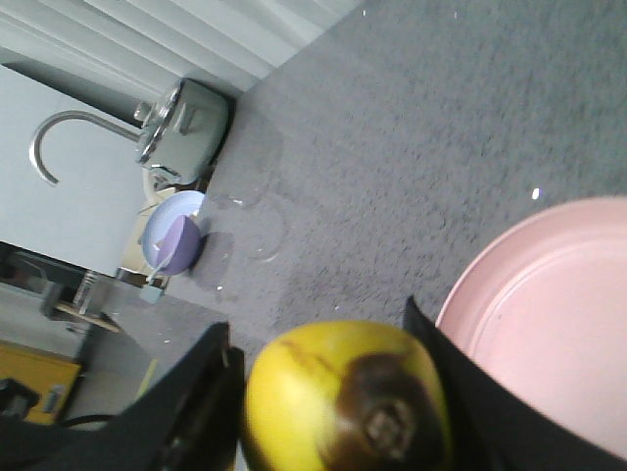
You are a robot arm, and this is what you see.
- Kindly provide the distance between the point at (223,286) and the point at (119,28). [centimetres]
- I'd say 67.0 cm.
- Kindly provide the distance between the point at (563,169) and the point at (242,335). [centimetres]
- I'd say 46.7 cm.
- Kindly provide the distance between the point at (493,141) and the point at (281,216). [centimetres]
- I'd say 37.1 cm.
